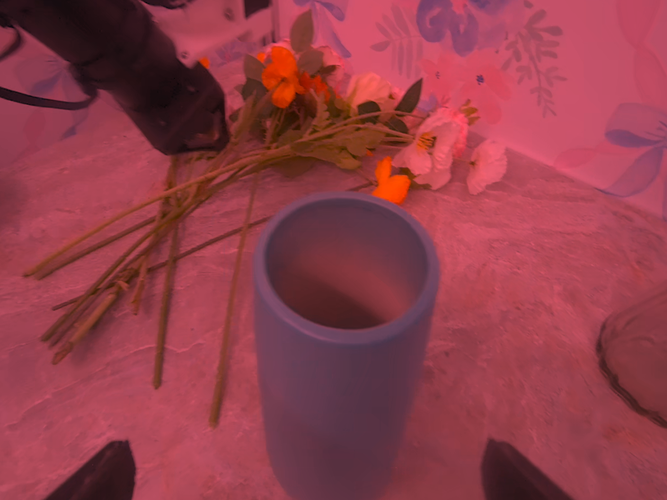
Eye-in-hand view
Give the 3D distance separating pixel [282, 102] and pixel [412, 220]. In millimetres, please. 397 millimetres
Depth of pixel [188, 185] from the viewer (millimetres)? 427 millimetres
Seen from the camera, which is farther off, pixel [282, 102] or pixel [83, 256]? pixel [282, 102]
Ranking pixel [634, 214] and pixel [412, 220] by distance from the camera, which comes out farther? pixel [634, 214]
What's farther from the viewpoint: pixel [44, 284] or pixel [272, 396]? pixel [44, 284]
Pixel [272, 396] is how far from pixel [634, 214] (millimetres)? 508 millimetres
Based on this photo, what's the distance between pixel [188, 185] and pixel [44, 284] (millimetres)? 181 millimetres
